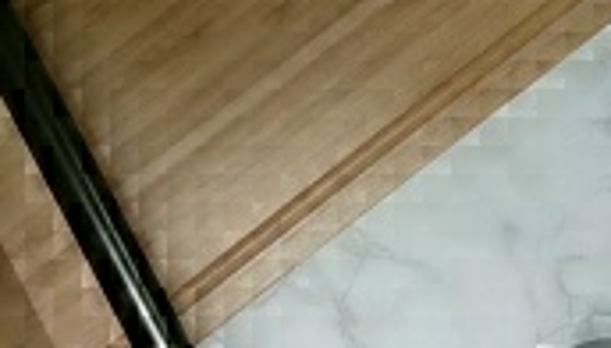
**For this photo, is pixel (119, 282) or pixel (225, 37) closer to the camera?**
pixel (119, 282)

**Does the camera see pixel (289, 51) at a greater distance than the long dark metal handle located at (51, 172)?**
yes

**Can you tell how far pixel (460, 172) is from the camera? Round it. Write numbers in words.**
twenty inches

